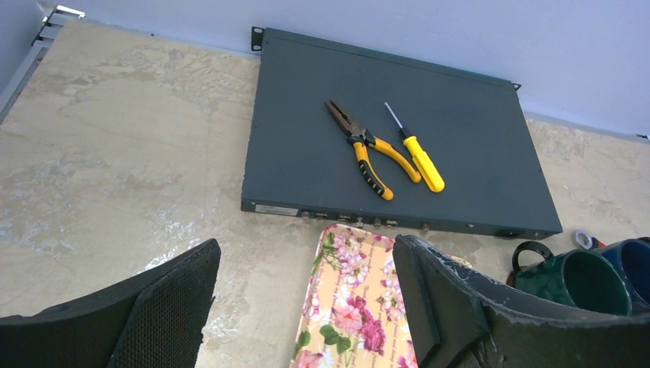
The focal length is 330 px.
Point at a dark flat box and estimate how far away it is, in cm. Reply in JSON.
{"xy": [474, 139], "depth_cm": 49.7}
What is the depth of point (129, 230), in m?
0.36
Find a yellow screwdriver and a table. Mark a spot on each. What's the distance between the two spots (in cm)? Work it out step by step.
Yellow screwdriver: pixel (418, 158), depth ≈ 43.5 cm
Table: pixel (114, 153), depth ≈ 39.7 cm
Offset in the image plane ≈ 37.8 cm
Depth offset = 43.5 - 39.7 = 3.8 cm
Straight-line distance = sqrt(offset in the image plane^2 + depth offset^2) = sqrt(37.8^2 + 3.8^2) = 38.0 cm
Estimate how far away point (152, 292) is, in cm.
8.8
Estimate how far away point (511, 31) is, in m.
0.51
